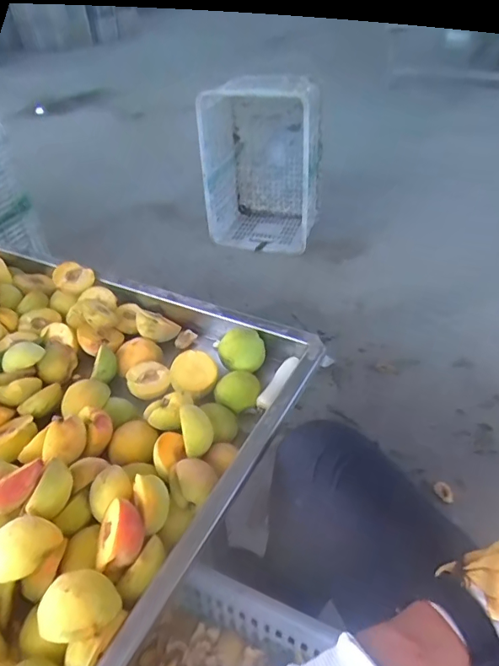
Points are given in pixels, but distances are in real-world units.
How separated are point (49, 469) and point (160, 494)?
0.363ft

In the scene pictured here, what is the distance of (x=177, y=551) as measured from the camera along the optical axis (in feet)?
1.393

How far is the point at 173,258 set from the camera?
74.33 inches

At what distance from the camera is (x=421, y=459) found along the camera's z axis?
1.000 meters

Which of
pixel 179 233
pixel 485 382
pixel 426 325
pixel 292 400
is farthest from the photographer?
pixel 179 233

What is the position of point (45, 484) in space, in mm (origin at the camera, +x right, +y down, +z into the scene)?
(-194, 144, 456)

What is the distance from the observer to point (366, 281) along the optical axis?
148.7 cm

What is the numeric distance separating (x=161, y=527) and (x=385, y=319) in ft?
3.581

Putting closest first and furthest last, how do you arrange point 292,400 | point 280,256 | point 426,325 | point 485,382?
point 292,400 < point 485,382 < point 426,325 < point 280,256

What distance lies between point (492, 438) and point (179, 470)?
2.564ft

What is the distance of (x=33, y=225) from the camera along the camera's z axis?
1.475 m

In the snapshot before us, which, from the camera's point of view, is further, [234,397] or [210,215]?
[210,215]

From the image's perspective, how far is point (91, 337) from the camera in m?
0.688

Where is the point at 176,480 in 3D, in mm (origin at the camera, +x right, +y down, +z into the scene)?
(-74, 150, 483)

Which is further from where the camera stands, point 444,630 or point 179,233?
point 179,233

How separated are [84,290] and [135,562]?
1.494 ft

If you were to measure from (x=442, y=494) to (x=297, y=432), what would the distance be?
21.70 inches

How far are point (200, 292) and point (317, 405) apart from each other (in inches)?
39.21

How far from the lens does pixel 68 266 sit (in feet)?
2.485

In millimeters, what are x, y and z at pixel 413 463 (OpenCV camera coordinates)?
(339, 269, 987)

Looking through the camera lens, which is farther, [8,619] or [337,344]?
[337,344]

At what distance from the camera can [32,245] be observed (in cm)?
145.4

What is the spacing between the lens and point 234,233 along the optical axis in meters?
1.709
